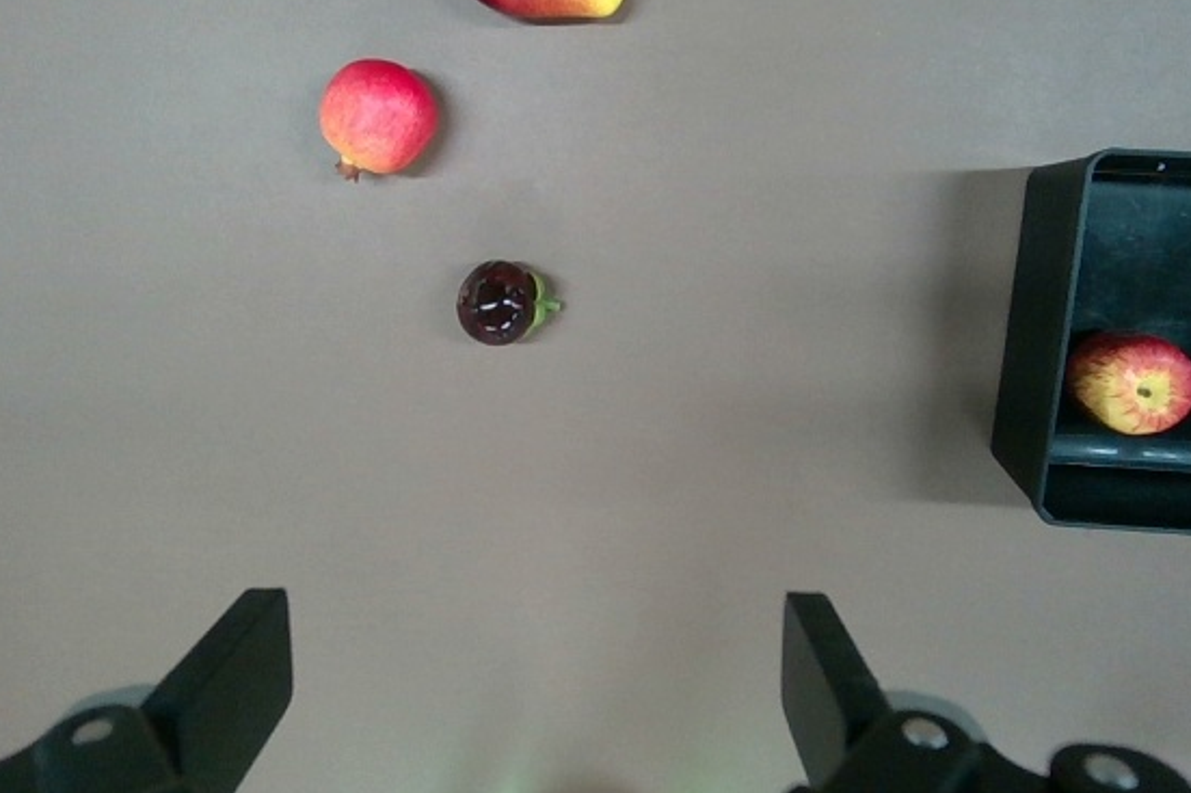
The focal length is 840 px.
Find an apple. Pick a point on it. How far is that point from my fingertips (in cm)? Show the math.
Where the fingertips would meet: at (535, 637), depth: about 16.4 cm
Apple: at (1133, 383), depth: about 56.2 cm
Forward = object depth - fingertip depth = 56.2 - 16.4 = 39.8 cm
Right of the fingertips: about 37.9 cm
Down from the fingertips: about -2.0 cm
Total distance = sqrt(forward^2 + right^2 + down^2) = sqrt(39.8^2 + 37.9^2 + (-2.0)^2) = 55.0 cm
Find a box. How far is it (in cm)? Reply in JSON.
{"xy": [1032, 333], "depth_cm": 57.4}
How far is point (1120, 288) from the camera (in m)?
0.614
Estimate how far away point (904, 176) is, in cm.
61.0
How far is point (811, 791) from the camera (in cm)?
8.7
